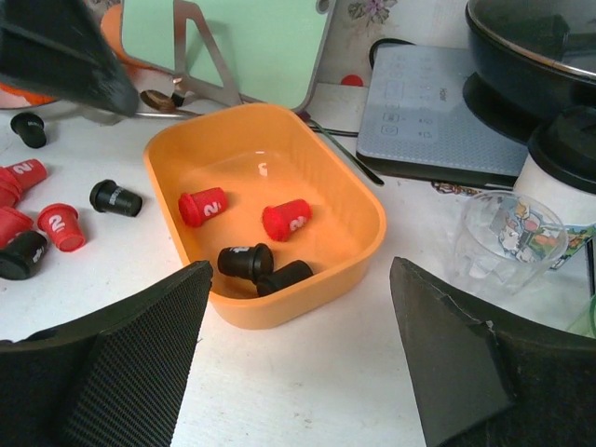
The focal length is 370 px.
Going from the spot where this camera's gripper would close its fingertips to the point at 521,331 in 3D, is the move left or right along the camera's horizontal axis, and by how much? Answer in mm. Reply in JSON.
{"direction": "right", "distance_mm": 51}

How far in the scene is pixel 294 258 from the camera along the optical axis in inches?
13.61

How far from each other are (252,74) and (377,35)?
23.1 centimetres

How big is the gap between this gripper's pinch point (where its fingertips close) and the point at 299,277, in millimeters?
157

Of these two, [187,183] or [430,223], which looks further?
[187,183]

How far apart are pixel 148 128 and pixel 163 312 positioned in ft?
1.504

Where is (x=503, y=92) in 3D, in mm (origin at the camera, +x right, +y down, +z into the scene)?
(202, -132, 360)

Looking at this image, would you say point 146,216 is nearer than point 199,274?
No

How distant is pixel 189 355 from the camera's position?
123mm

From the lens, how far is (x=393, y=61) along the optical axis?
50.0 centimetres

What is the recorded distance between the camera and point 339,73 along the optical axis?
60.0cm

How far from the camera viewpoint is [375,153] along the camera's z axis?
0.374m

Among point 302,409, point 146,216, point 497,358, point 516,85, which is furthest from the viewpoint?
point 146,216

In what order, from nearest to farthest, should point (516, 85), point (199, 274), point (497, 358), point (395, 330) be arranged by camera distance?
point (497, 358) → point (199, 274) → point (395, 330) → point (516, 85)

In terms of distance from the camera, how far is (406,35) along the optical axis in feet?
1.770

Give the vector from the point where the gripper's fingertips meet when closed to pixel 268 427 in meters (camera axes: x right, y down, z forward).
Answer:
(-0.017, 0.122, 0.103)

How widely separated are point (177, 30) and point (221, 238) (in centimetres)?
27.0

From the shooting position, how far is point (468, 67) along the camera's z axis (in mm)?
485

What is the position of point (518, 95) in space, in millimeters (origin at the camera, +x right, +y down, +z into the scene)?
(205, -123, 342)

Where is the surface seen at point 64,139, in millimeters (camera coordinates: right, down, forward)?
(-318, -117, 488)

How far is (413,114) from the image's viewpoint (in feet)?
1.377

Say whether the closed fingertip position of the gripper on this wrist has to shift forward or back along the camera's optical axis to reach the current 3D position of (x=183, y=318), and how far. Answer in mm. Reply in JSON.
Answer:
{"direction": "back", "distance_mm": 31}

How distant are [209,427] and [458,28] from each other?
57.6 cm

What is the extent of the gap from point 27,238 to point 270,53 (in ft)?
1.034

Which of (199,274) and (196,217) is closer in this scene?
(199,274)

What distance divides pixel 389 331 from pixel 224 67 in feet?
1.157

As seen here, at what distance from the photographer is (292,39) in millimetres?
399
